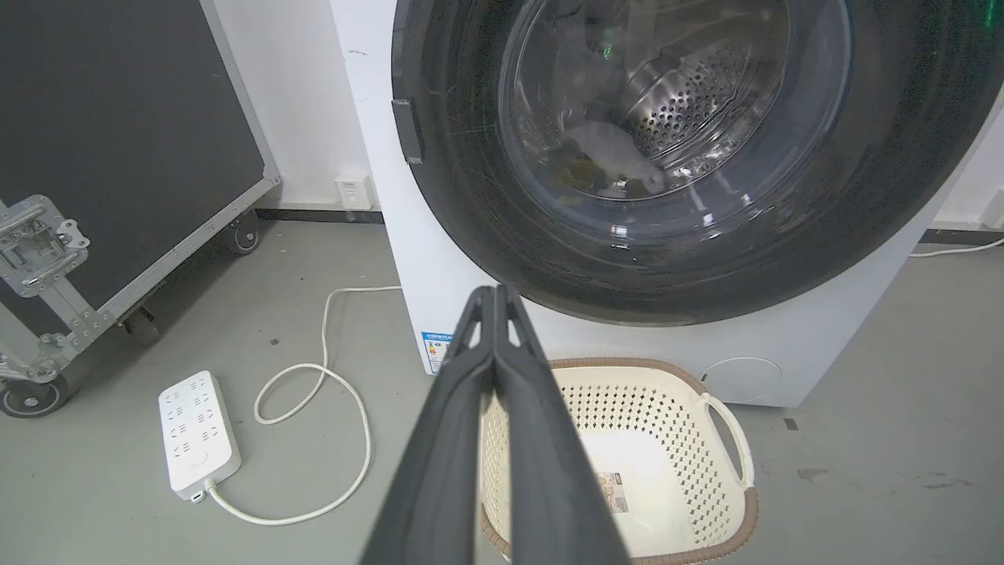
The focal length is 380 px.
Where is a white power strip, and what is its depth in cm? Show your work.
Location: (200, 446)
Opposite edges: (165, 447), (230, 427)
Size in the image = sqrt((230 - 165)**2 + (447 - 427)**2) = 68 px
Actual size ~ 10.8 cm
Depth = focal length * actual size / size in the image = 380 * 10.8 / 68 = 60.4 cm
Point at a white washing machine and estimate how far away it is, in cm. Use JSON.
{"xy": [678, 162], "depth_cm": 41.8}
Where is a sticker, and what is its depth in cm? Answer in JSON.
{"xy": [612, 477], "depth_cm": 54.4}
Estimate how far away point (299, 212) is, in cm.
121.6
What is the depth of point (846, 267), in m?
0.37
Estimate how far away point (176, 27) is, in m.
0.77
